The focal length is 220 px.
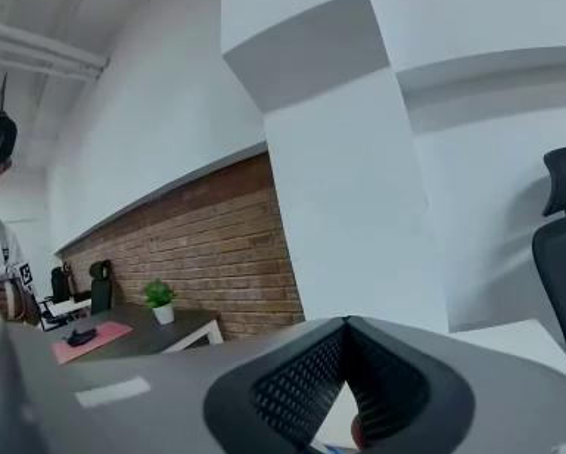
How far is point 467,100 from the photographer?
0.469m

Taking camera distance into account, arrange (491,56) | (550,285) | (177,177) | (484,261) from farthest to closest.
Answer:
(177,177)
(484,261)
(491,56)
(550,285)

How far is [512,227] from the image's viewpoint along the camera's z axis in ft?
1.487

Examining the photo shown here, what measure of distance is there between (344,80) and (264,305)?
3.040ft

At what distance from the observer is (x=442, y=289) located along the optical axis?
1.457ft

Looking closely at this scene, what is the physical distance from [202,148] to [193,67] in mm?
420

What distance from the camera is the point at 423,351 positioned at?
6.1cm

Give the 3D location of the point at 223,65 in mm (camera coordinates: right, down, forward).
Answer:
(-278, -640, 806)

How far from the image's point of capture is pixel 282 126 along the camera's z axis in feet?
2.051

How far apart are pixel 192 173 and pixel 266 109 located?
1.545ft

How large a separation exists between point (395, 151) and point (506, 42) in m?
0.461

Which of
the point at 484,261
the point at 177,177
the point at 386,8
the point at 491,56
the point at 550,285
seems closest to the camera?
the point at 550,285

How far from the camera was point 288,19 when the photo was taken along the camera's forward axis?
41.4 cm

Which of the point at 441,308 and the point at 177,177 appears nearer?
the point at 441,308

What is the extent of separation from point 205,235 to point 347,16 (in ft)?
3.459

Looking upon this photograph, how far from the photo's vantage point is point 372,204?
1.695 feet

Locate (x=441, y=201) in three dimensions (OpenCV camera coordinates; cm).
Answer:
(48.5, -7.7, 56.9)

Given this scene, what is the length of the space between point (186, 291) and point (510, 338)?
4.787 ft

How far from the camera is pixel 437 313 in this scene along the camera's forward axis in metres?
0.459

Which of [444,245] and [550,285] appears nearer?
[550,285]

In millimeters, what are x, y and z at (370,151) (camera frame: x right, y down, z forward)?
(210, -190, 500)

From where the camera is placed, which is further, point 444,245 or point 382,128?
point 444,245

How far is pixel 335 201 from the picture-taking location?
1.865ft
